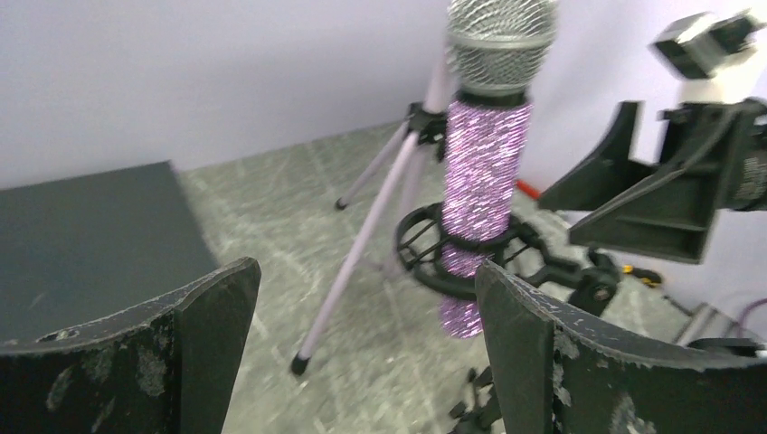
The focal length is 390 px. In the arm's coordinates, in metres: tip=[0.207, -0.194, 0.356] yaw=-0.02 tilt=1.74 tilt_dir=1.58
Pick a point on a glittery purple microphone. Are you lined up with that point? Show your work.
Glittery purple microphone: pixel (499, 29)
Where the gripper would land if it went straight down: below the picture
Gap right in the picture ≈ 0.042 m
Gap up in the picture ≈ 0.078 m
Picture right, in the arm's axes = (cos(yaw), sin(yaw)) = (cos(-0.02), sin(-0.02)) = (1.000, -0.020)
Picture up, in the arm's axes = (-sin(yaw), cos(yaw)) = (0.020, 1.000)
Move = gap right × picture right + gap up × picture up = 0.042 × (1.000, -0.020) + 0.078 × (0.020, 1.000) = (0.044, 0.077) m
Goal = tip + move = (0.207, -0.194) + (0.044, 0.077) = (0.251, -0.117) m
Distance to move = √(0.044² + 0.077²) = 0.089 m
Lined up (within 0.02 m)? 0.089 ≥ 0.02, so no
